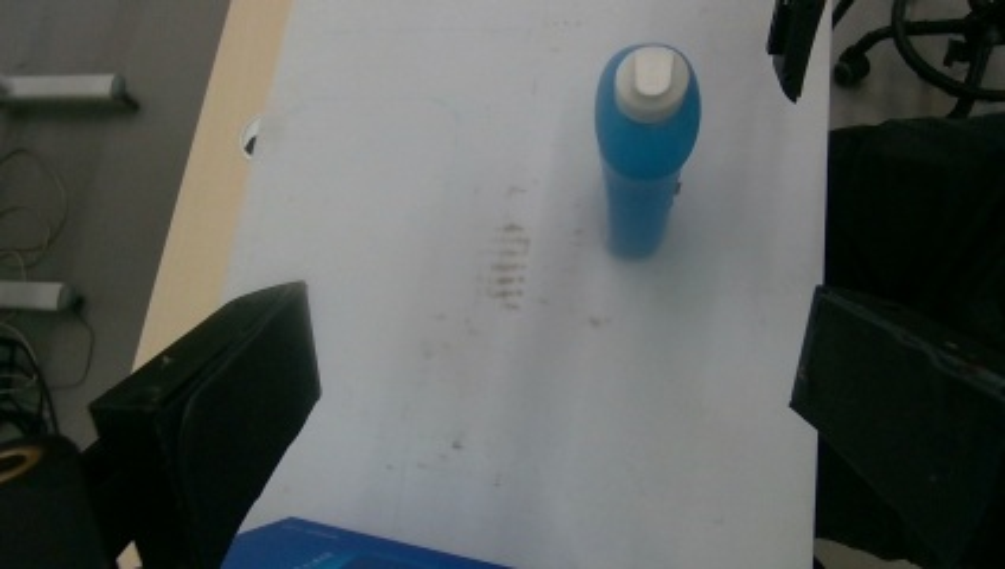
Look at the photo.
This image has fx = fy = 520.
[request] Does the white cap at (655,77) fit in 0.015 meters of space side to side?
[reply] no
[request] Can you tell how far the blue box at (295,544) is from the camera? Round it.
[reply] ~0.36 meters
